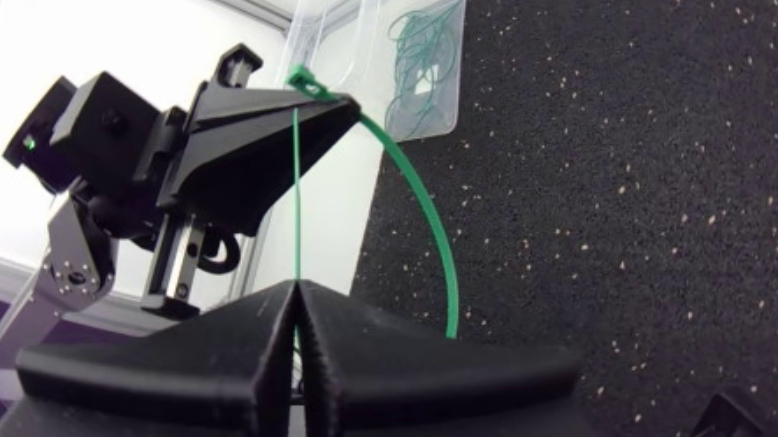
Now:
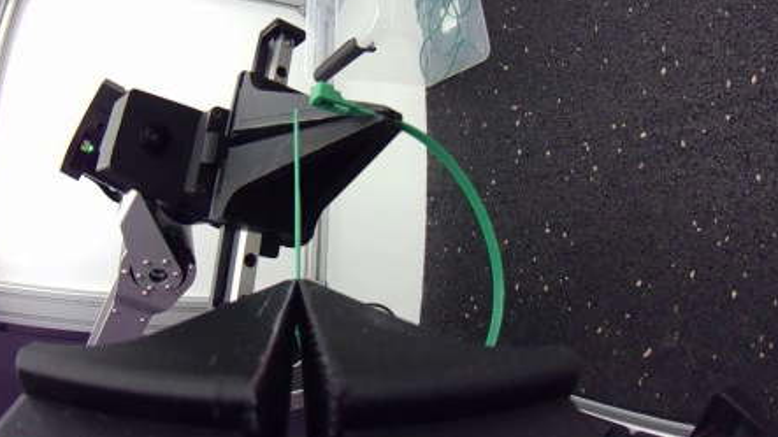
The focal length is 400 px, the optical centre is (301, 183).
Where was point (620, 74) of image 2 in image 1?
[578, 182]
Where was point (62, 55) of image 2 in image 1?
[43, 22]
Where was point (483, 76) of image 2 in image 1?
[443, 148]
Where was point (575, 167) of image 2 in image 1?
[509, 261]
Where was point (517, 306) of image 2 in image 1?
hidden
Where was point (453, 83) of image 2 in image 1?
[412, 147]
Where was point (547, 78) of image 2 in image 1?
[504, 166]
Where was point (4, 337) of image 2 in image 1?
out of view
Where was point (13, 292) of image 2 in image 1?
out of view
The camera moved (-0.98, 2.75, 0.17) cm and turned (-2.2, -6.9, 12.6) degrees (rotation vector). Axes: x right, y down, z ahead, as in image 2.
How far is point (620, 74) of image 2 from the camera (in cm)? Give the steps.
Same point in image 1: (578, 182)
Lens distortion: too large to triangulate
Estimated depth ≈ 26.1 cm
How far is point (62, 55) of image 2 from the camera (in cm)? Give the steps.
Same point in image 1: (43, 22)
Lens distortion: too large to triangulate
Estimated depth ≈ 71.3 cm
